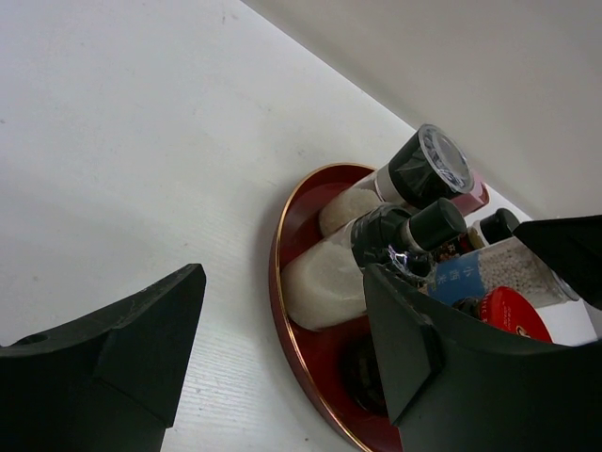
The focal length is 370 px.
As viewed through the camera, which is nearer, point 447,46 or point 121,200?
point 121,200

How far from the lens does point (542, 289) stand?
0.261m

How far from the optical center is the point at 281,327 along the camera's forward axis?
272mm

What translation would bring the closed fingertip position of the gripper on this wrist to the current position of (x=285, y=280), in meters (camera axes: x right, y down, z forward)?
(-0.002, 0.022, 0.141)

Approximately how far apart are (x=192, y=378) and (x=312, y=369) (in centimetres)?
9.4

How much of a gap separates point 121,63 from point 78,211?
0.153 metres

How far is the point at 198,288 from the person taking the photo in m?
0.144

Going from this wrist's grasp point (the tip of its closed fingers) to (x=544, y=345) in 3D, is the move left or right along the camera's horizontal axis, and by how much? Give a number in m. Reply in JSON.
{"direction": "right", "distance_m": 0.050}

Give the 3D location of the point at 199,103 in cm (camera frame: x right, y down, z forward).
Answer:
(-8.9, -12.1, 34.6)

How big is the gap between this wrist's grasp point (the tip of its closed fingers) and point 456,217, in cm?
12.0

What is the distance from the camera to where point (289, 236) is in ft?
1.073

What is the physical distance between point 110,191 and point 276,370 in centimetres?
17.4

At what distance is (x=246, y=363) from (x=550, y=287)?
0.726 feet

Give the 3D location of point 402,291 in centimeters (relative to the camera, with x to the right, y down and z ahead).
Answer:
(3.2, 1.8, 10.7)

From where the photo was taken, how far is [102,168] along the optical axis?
261 mm

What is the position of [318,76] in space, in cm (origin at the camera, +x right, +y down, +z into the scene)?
(3.3, -21.1, 50.0)

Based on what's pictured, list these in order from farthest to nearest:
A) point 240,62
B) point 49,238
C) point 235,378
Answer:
1. point 240,62
2. point 235,378
3. point 49,238

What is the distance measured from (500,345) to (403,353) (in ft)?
0.108

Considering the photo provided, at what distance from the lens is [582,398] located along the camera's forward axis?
4.1 cm

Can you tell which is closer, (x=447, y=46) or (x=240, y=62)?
(x=240, y=62)

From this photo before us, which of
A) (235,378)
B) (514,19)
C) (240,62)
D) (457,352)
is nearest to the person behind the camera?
(457,352)

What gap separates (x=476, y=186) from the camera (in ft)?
1.139

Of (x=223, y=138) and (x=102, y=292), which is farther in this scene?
(x=223, y=138)

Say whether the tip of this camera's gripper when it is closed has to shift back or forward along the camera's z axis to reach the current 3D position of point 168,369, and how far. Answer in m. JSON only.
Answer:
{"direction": "back", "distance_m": 0.040}

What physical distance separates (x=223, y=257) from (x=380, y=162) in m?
0.289

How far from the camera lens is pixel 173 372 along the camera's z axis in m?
0.113

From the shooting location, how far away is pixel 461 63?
1.782 feet
